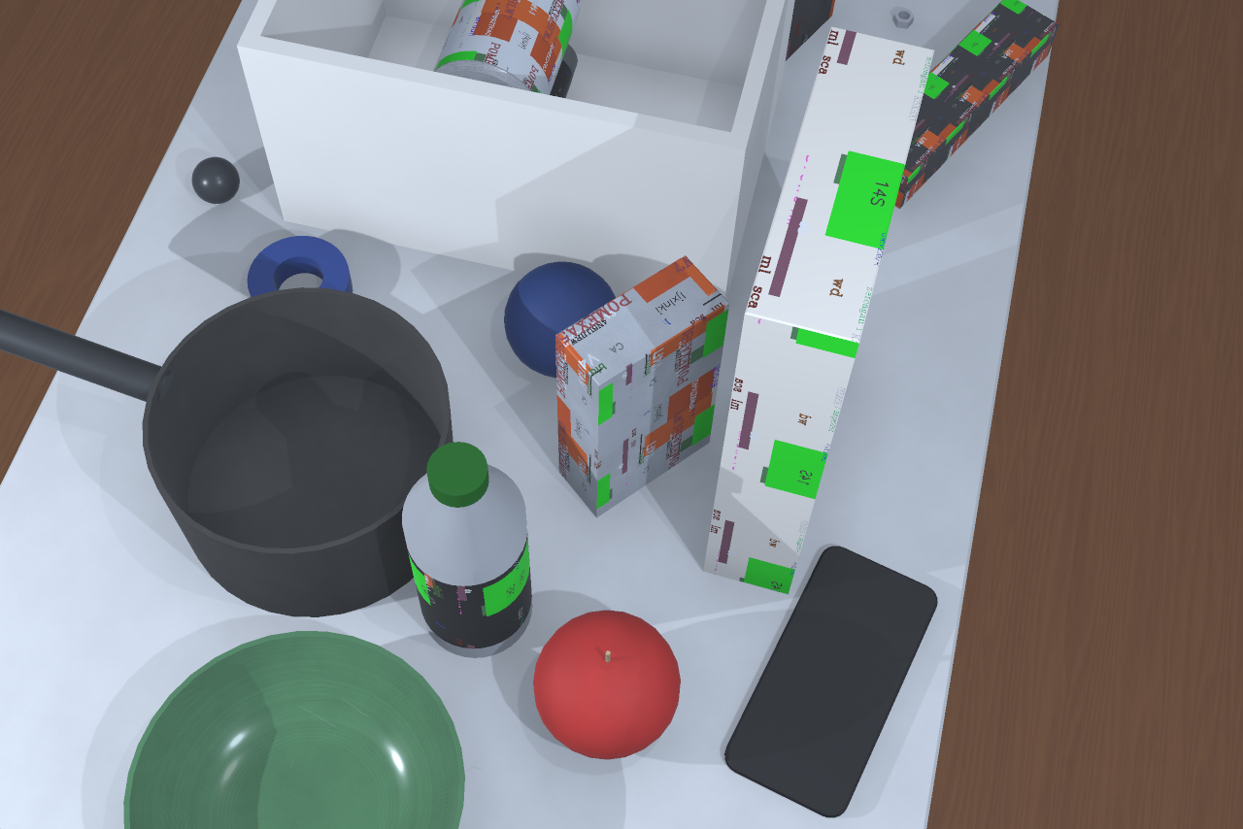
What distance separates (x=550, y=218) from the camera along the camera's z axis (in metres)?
1.003

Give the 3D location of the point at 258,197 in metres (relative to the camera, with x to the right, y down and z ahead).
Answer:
(-0.245, -0.146, 1.088)

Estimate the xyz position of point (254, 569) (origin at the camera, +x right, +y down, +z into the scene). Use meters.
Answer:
(-0.200, 0.085, 0.882)

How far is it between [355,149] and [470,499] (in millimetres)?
297

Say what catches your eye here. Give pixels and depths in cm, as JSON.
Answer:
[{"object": "box", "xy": [812, 303], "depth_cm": 71.7}]

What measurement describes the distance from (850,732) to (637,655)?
13.8cm

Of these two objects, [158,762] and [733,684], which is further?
[733,684]

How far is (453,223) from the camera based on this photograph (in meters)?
1.033

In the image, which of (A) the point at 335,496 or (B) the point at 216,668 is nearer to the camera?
(B) the point at 216,668

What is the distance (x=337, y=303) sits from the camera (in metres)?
0.946

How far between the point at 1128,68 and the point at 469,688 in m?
1.564

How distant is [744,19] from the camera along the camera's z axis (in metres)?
1.083

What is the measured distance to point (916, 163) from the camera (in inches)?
42.16

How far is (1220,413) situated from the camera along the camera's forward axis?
1.884m

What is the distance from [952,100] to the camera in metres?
1.098

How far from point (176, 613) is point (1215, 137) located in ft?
5.286

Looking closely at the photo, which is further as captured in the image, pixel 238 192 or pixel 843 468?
pixel 238 192

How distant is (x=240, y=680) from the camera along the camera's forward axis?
2.922 feet
